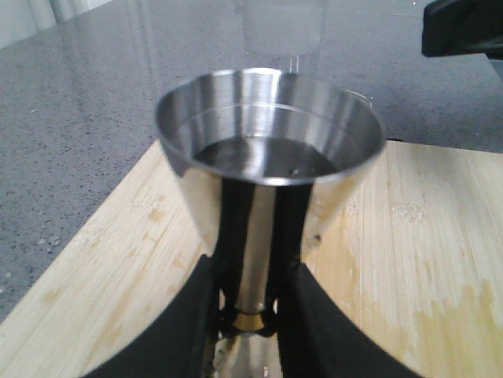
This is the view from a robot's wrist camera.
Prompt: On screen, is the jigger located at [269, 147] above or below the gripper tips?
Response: above

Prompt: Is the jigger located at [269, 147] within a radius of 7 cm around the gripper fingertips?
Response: yep

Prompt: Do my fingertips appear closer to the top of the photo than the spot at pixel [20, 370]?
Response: yep

